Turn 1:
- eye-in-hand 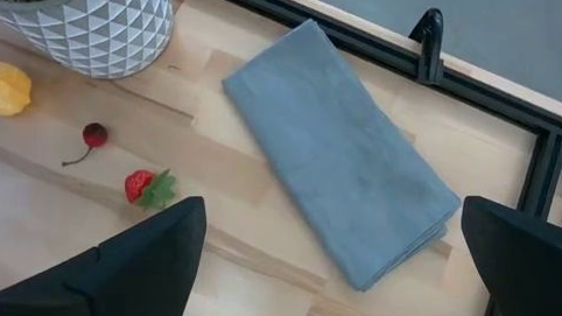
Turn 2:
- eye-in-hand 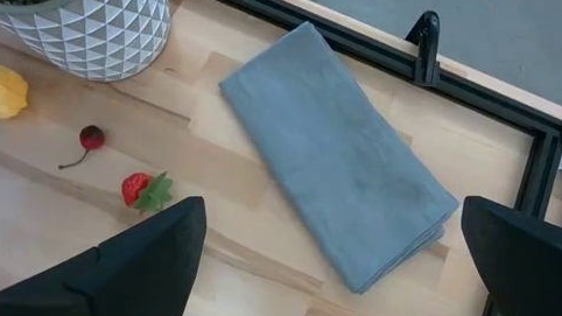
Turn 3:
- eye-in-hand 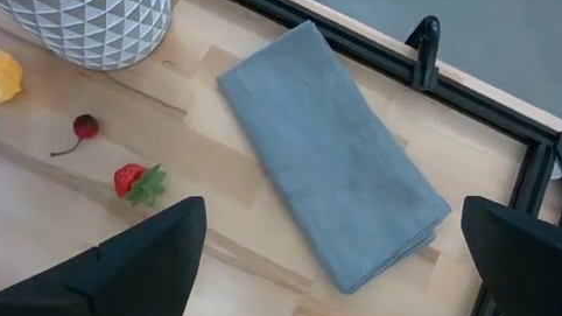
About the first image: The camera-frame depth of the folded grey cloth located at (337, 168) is 36.4 cm.
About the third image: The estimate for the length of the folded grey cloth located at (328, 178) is 23.6 cm.
